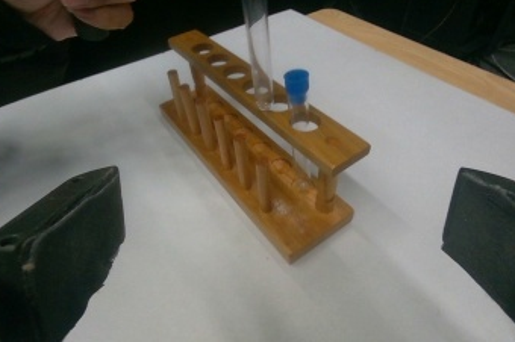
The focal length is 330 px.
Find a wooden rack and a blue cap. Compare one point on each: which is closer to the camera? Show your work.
Wooden rack: at (297, 214), depth ≈ 26.5 cm
Blue cap: at (296, 77), depth ≈ 21.2 cm
Comparison: 21.2 < 26.5
Answer: blue cap
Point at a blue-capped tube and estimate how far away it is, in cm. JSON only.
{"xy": [258, 0], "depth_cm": 19.4}
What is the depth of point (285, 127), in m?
0.233
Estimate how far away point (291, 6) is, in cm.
145.3
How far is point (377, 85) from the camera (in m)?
0.410
